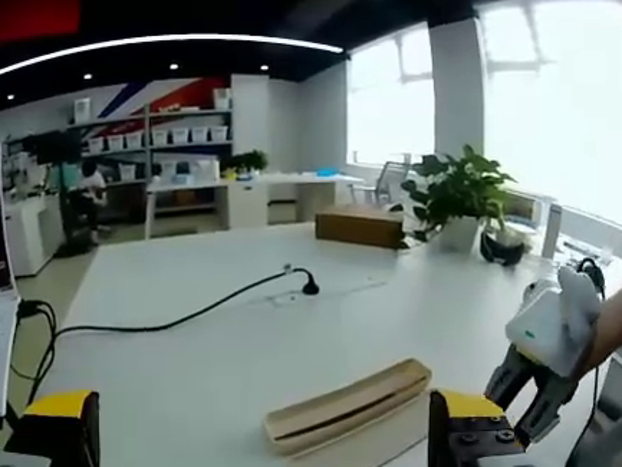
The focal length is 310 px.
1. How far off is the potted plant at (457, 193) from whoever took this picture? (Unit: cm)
Looks like 95.8 cm.
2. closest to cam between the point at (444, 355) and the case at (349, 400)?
The closer one is the case at (349, 400).
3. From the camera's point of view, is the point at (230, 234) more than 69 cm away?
yes
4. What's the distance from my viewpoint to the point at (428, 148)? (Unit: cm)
The camera is 337.3 cm from the point at (428, 148).
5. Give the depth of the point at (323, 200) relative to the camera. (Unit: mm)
3816 mm or so.
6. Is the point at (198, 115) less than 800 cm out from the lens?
yes
